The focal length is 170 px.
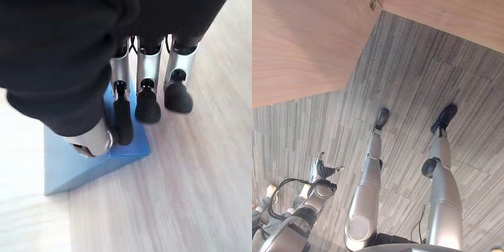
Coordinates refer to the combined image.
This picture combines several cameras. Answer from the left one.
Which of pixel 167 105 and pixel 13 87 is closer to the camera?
pixel 13 87

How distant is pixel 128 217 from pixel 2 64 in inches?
9.24

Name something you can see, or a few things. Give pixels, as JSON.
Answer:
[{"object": "blue folder", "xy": [73, 163]}]

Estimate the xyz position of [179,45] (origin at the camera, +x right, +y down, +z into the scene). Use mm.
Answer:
(36, -54, 118)

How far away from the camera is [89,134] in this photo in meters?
0.126

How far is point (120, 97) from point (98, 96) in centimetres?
5.7

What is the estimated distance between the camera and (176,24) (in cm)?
7.9

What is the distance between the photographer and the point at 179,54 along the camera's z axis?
0.405 ft

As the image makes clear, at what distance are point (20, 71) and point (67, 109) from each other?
0.028m

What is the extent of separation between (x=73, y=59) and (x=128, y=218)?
228 millimetres

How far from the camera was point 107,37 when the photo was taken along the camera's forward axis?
0.076 meters

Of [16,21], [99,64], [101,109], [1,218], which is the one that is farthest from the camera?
[1,218]

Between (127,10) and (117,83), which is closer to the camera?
(127,10)

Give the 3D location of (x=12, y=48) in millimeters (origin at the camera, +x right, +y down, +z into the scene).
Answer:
(-42, -29, 59)

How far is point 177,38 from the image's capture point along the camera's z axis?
0.113m

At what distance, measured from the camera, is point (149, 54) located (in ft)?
0.428

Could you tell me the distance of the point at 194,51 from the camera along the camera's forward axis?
122 mm

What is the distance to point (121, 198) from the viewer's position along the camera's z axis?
0.248 metres
